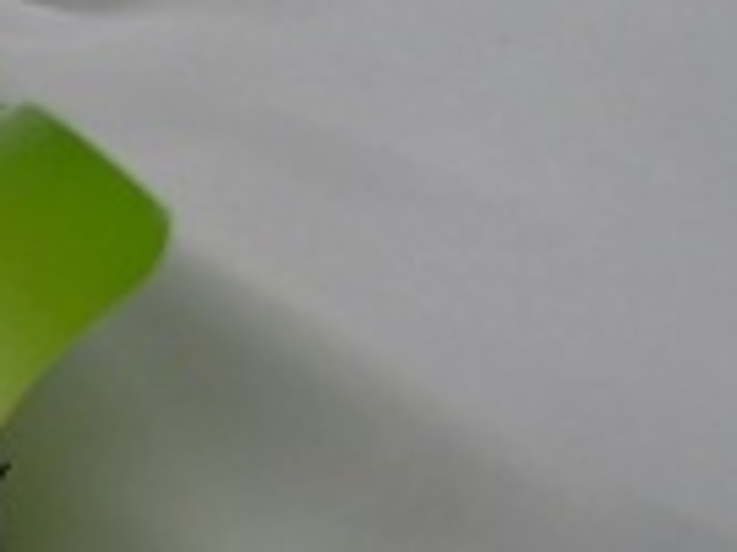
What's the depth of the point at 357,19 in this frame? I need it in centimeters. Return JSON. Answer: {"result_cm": 24.6}
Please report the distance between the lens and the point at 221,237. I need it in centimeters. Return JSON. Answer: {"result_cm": 20.5}
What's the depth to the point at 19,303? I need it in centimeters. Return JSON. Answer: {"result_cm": 14.6}
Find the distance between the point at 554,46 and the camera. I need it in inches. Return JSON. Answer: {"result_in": 9.2}
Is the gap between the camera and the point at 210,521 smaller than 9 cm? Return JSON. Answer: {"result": false}
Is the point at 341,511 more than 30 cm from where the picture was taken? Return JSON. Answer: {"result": false}
